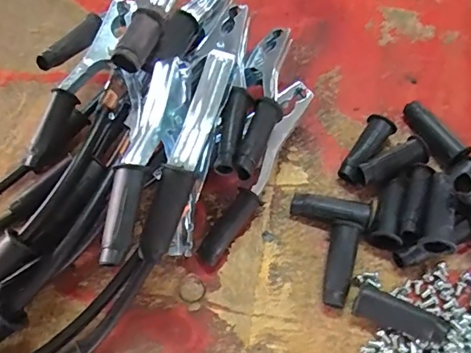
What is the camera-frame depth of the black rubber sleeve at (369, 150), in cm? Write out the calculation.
Edges: (386, 117), (346, 180)
Real size across the view: about 6.2 cm
Apparent size = sqrt((386 - 346)^2 + (180 - 117)^2) = 75 px
Focal length: about 450 px
Distance from the camera = focal length * real size / apparent size = 450 * 6.2 / 75 = 37.2 cm
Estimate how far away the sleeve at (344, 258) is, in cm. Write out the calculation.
Edges: (348, 221), (330, 306)
Real size across the view: about 6.4 cm
Apparent size = sqrt((348 - 330)^2 + (306 - 221)^2) = 87 px
Distance from the camera = focal length * real size / apparent size = 450 * 6.4 / 87 = 33.1 cm
